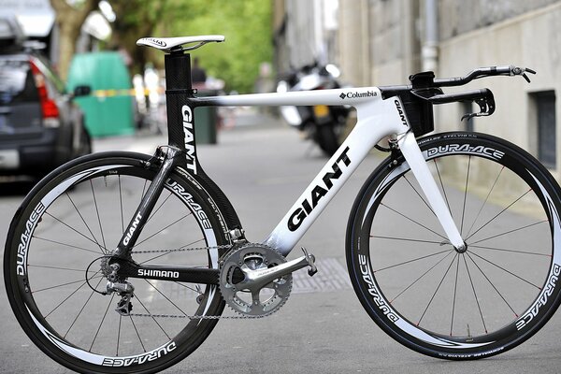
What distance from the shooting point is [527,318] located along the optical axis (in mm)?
4332

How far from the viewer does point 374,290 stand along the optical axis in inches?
168

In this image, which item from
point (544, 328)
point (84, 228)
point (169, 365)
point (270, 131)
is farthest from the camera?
point (270, 131)

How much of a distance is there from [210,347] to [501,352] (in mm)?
1286

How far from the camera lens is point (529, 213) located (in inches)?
317

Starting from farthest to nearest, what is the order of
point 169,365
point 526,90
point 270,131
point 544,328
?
point 270,131 → point 526,90 → point 544,328 → point 169,365

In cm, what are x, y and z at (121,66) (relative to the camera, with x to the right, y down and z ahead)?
(-437, -330, 3058)

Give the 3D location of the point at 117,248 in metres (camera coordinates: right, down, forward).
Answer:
(-0.62, 0.23, 4.22)

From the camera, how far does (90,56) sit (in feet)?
97.8

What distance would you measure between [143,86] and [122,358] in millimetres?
42608

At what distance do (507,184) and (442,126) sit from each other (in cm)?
618

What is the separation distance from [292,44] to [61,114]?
37.3 metres

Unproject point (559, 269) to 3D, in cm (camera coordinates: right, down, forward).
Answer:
(108, 32, 429)

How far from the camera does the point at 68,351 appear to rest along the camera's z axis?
422 cm

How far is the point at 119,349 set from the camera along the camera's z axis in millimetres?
4660

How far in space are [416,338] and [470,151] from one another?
0.75 m

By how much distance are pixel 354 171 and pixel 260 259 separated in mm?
532

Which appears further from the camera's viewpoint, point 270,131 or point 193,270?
point 270,131

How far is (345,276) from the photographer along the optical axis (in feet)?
22.0

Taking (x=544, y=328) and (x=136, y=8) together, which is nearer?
(x=544, y=328)

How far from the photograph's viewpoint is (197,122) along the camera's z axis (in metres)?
24.2

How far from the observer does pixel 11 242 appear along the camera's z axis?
4156mm

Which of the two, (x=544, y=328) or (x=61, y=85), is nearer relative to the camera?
(x=544, y=328)
